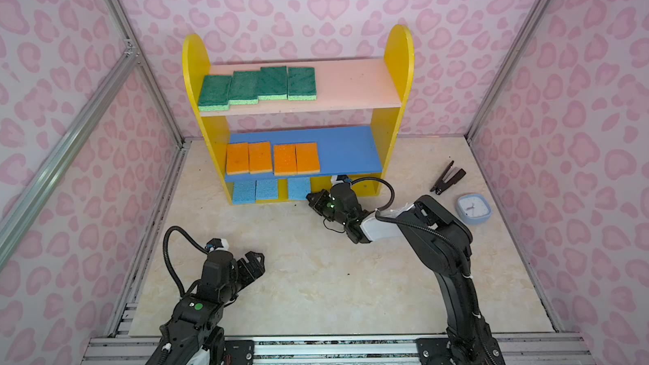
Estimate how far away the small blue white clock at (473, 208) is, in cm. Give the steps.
Endpoints: (473, 193), (473, 224)
Actual size ≈ 9.9 cm
Size in the image = 224 − 193 = 31 px
Focal length ≈ 310 px
Distance from the camera = focal length × actual size / size in the image = 310 × 9.9 / 31 = 99.0 cm
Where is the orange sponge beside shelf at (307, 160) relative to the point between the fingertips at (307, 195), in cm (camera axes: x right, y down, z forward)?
0.0, -11.4, -5.1
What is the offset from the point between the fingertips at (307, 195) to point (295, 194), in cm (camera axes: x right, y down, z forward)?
-4.0, -0.2, -0.8
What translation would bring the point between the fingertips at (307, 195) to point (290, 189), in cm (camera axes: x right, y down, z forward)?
-5.7, -2.1, -0.6
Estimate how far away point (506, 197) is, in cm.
106.3
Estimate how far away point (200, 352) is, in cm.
61.7
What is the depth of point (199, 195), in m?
1.06
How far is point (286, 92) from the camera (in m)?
0.74
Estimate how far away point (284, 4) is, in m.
0.89
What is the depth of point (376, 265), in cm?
90.1
